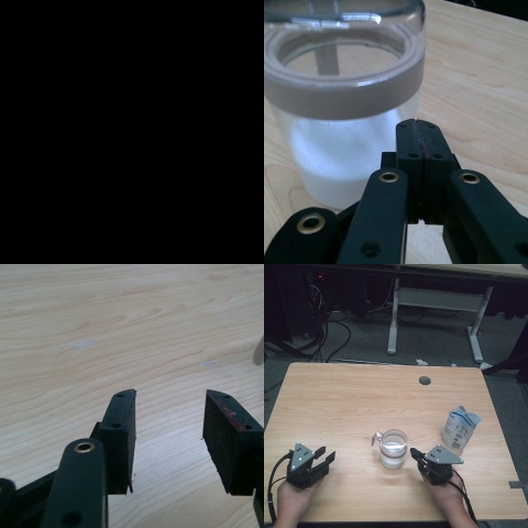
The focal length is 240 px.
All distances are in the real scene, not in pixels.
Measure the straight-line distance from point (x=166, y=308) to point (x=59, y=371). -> Roughly 23.5 cm
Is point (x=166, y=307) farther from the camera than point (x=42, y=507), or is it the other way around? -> Point (x=166, y=307)
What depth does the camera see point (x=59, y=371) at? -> Roughly 22.9 cm
